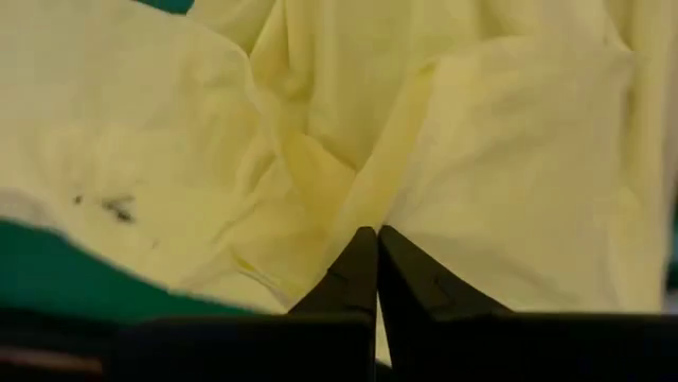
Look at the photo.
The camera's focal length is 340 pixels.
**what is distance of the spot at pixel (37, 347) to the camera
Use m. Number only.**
0.236

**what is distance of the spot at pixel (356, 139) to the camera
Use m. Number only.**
0.202

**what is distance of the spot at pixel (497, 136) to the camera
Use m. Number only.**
0.183

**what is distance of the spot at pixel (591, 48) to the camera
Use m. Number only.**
0.189

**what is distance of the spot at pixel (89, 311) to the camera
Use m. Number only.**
0.242

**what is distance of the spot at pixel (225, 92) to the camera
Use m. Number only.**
0.193

